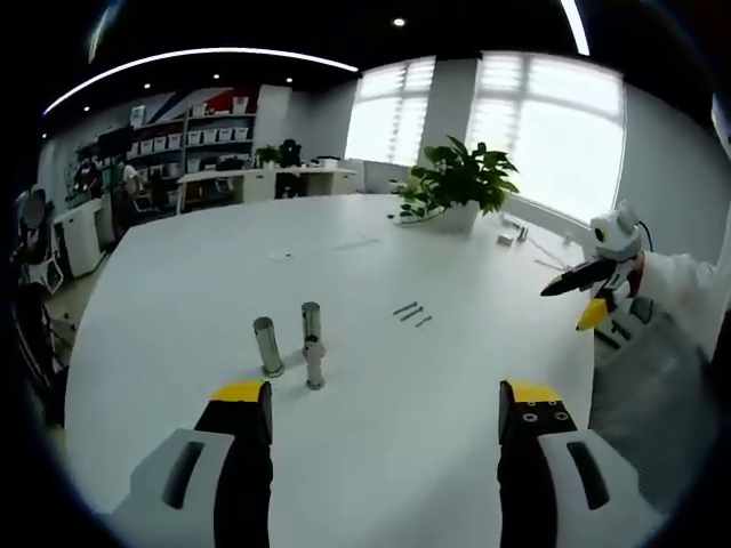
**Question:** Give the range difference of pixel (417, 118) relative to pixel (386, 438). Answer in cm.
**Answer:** 258

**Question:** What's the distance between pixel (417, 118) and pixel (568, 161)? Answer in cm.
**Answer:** 205

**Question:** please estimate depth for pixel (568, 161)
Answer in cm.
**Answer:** 158

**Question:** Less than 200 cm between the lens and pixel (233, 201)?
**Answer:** No

